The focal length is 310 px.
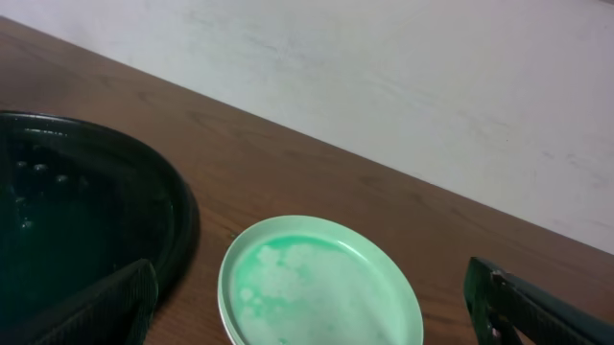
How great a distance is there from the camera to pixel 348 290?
31.2 centimetres

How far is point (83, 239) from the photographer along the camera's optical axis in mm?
274

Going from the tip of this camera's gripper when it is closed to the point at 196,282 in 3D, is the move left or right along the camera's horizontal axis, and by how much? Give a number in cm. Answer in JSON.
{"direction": "left", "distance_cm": 9.7}

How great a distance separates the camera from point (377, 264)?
0.338 metres

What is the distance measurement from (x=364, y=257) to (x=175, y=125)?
0.363 metres

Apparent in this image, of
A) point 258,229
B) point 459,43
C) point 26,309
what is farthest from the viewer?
point 459,43

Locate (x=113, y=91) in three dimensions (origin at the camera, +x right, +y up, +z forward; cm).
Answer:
(-33.5, 14.0, 54.3)

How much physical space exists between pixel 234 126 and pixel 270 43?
16.8cm

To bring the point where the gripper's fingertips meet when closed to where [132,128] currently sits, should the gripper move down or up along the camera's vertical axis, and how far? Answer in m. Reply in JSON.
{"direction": "up", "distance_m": 0.098}

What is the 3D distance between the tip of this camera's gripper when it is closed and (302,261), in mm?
239

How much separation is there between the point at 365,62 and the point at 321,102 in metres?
0.107

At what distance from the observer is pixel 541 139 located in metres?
0.531

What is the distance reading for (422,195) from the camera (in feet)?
1.829

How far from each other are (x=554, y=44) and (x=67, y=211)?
0.677 meters

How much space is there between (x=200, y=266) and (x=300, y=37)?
436 mm

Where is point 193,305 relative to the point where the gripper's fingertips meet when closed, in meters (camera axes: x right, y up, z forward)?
(-0.092, -0.077, 0.164)

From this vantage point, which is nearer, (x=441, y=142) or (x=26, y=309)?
(x=26, y=309)

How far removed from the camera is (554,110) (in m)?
0.508

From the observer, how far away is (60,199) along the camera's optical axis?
0.303m

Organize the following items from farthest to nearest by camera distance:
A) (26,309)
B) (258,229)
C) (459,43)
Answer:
1. (459,43)
2. (258,229)
3. (26,309)

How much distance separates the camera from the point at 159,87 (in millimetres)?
613

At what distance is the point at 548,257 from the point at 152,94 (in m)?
0.742

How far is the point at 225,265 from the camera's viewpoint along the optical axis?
10.98 inches

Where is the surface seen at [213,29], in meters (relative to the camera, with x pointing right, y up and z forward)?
(-0.174, 0.273, 0.594)

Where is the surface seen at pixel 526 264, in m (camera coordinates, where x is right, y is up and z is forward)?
(0.335, -0.140, 0.465)

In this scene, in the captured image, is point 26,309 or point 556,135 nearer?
point 26,309

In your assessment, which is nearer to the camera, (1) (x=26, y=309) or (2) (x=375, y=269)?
(1) (x=26, y=309)
